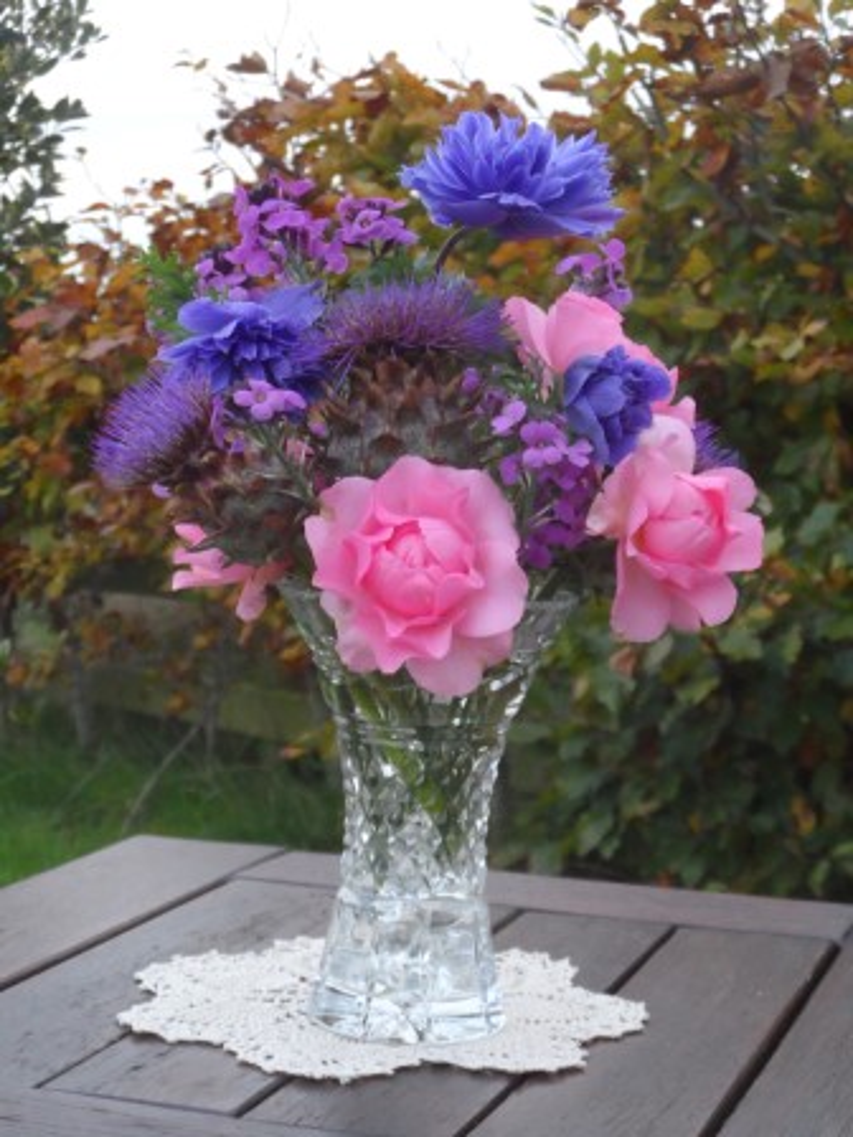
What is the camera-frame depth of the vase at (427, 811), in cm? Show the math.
Edge pixels: (523, 618), (497, 1021)
Actual size across the view ~ 17.9 cm
Size in pixels = sqrt((523 - 497)**2 + (1021 - 618)**2) = 404 px
Focal length ~ 2390 px
Distance from the camera = focal length * actual size / size in pixels = 2390 * 17.9 / 404 = 105.9 cm
